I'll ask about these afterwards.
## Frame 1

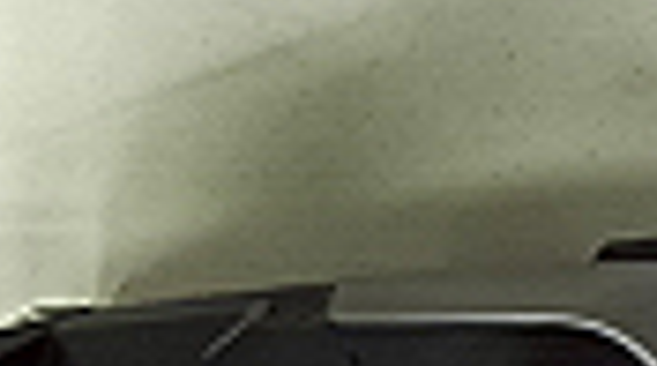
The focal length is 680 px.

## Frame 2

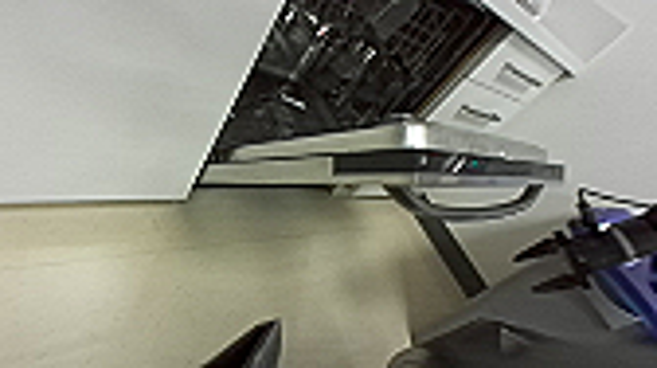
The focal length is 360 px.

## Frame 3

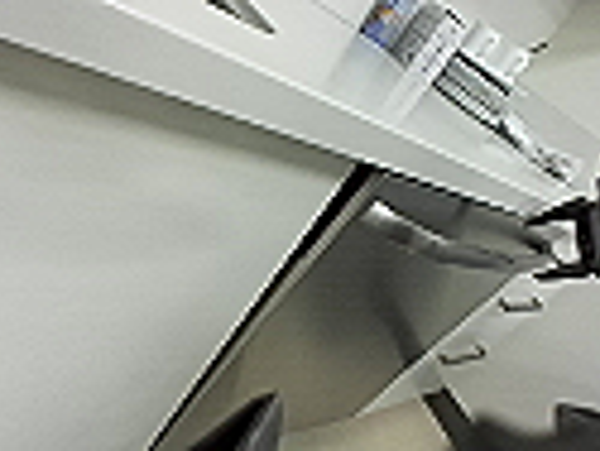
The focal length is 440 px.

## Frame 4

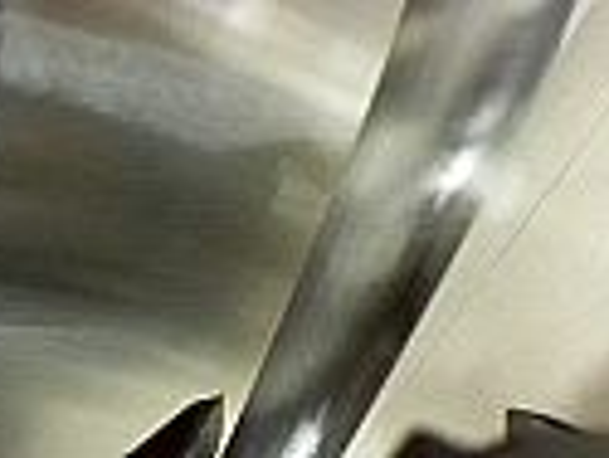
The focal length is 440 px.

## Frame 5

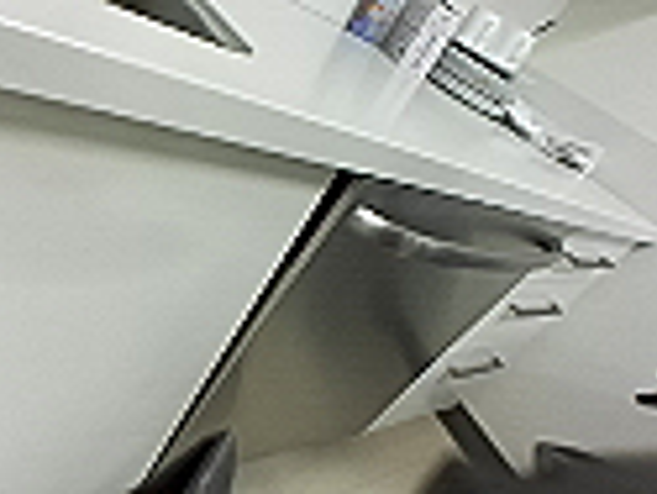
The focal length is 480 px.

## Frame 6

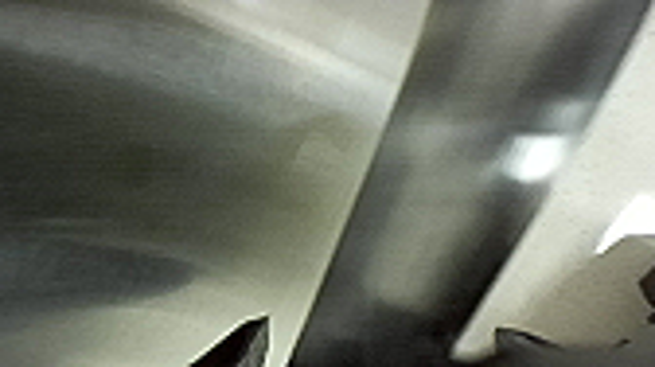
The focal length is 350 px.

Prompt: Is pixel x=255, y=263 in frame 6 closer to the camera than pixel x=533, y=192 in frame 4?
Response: yes

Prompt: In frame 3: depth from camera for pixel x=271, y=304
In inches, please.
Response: 22 inches

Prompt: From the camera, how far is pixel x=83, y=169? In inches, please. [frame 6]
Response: 4 inches

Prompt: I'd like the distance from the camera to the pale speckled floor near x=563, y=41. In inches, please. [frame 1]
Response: 21 inches

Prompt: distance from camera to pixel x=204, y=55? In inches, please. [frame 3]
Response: 11 inches

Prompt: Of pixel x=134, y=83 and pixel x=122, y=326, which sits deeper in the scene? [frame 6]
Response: pixel x=122, y=326

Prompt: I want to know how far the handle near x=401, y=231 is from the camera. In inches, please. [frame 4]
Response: 6 inches

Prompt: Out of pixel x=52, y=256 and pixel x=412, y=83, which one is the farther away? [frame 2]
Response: pixel x=412, y=83

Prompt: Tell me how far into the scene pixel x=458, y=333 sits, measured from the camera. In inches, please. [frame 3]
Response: 42 inches

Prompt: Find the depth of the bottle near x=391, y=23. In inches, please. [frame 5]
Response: 44 inches

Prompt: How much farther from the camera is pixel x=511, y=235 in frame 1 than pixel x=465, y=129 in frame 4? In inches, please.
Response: 16 inches

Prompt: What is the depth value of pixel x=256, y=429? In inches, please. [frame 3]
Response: 5 inches

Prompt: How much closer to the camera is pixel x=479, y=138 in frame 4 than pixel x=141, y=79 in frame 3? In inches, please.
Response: 5 inches

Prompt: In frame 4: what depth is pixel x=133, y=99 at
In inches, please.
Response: 6 inches

